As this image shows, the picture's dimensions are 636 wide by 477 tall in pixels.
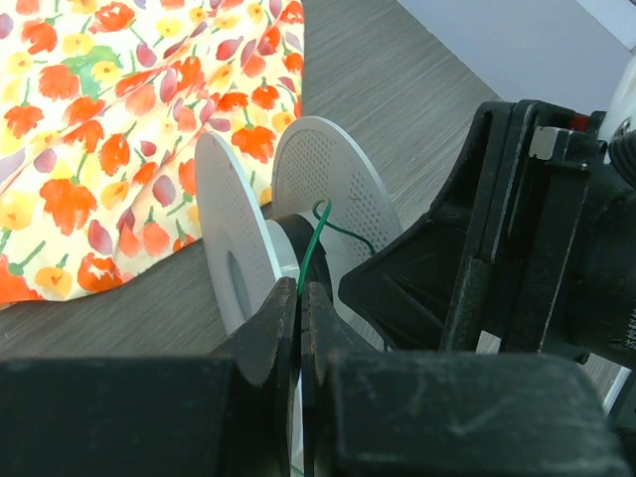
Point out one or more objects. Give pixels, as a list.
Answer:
- thin green cable (309, 248)

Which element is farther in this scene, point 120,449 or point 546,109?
point 546,109

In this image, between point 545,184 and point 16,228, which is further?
point 16,228

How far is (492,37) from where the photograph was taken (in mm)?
550

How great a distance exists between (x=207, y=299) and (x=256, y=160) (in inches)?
5.32

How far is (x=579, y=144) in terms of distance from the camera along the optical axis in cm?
12.2

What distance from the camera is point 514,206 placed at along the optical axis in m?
0.132

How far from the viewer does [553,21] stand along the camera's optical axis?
50.0 cm

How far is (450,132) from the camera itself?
520mm

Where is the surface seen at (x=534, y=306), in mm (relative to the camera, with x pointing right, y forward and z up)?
(66, 133, -21)

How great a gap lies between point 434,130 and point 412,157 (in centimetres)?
5.4

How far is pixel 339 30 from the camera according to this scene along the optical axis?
536mm

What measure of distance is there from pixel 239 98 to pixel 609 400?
48.0 centimetres

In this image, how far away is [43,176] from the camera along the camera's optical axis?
0.324m

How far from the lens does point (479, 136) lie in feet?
0.451

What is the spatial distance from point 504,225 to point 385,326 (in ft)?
0.244

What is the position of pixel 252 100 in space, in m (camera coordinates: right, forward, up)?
(-0.066, 0.432, 0.139)

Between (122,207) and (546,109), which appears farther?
(122,207)
